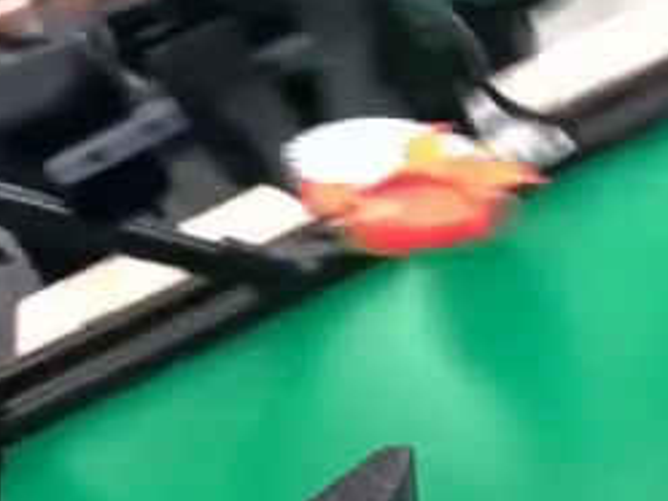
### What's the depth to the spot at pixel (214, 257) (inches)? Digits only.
23.6

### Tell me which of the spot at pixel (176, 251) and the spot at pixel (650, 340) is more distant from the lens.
spot at pixel (176, 251)

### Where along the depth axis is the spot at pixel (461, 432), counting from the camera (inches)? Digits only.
18.0

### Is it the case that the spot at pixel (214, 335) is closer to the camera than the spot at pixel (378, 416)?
No

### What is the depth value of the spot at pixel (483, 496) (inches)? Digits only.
16.4

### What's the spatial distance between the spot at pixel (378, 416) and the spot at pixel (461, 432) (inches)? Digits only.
2.2

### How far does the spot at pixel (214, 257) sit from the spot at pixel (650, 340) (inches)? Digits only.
11.4

